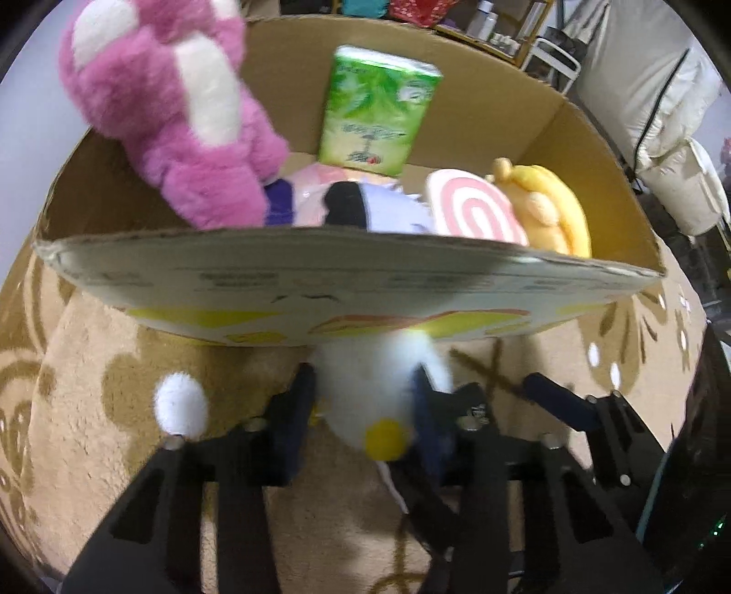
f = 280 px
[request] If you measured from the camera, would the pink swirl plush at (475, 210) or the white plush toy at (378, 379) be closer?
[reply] The white plush toy is closest.
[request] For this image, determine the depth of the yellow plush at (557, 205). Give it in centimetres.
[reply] It's 11.1 centimeters away.
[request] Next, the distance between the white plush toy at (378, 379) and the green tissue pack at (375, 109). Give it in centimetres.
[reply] I'd say 13.0 centimeters.
